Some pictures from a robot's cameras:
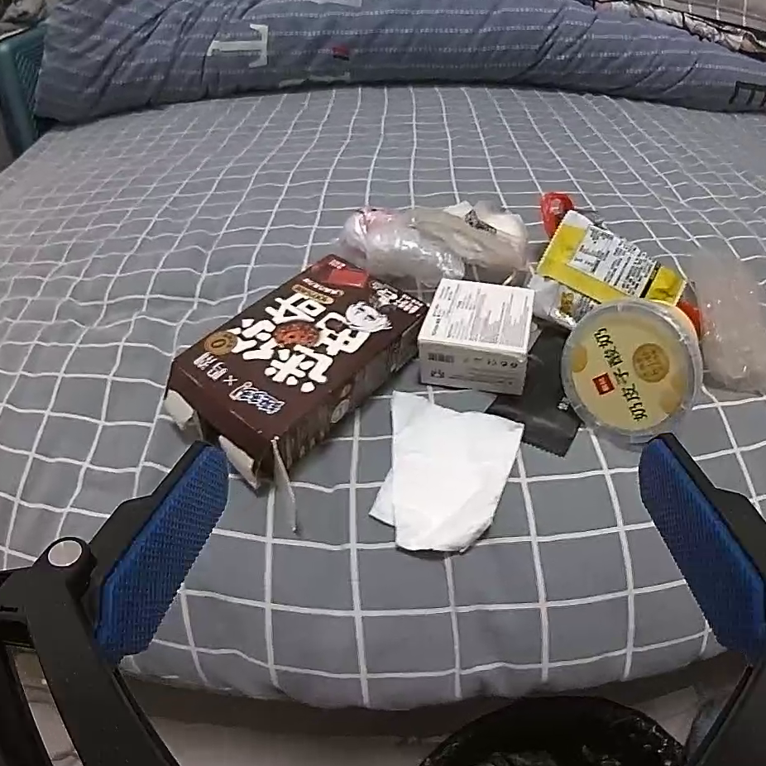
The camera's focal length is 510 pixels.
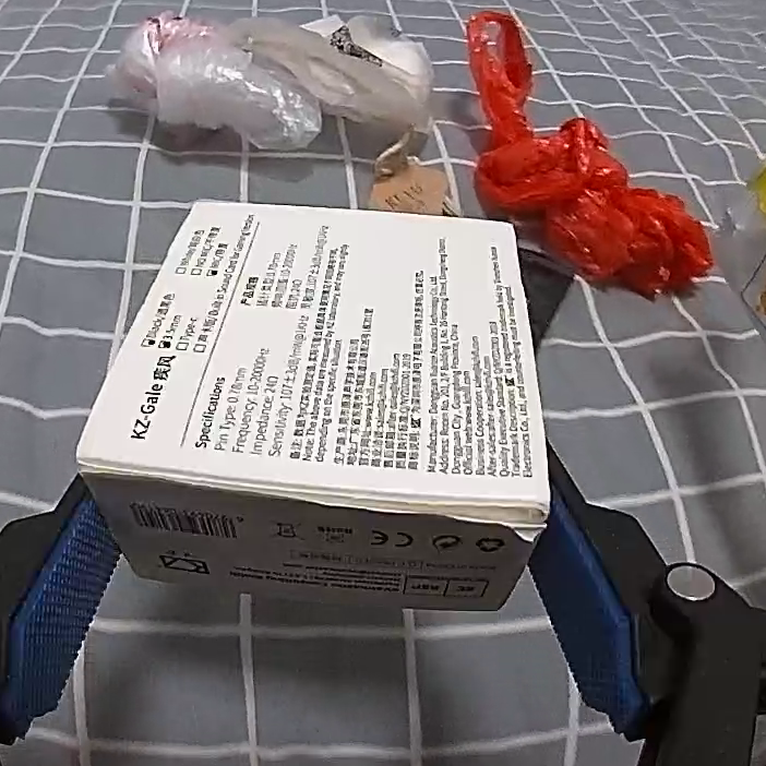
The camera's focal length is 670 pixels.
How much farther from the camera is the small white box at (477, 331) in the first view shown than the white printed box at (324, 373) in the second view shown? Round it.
9 inches.

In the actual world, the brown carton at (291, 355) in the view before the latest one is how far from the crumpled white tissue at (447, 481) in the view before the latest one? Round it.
~5 inches.

